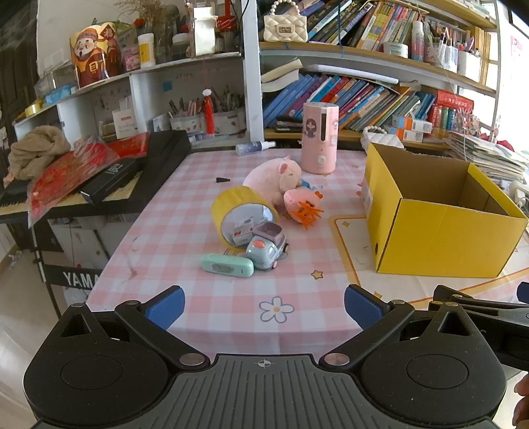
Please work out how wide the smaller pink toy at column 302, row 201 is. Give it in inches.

Just about 2.5 in.

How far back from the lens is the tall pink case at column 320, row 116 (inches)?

I'd estimate 18.9 in.

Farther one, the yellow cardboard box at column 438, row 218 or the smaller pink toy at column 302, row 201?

My answer is the smaller pink toy.

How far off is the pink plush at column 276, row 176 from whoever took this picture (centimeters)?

The pink plush at column 276, row 176 sits about 39.2 cm away.

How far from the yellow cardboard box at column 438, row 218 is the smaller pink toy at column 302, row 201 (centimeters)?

20.2 cm or so.

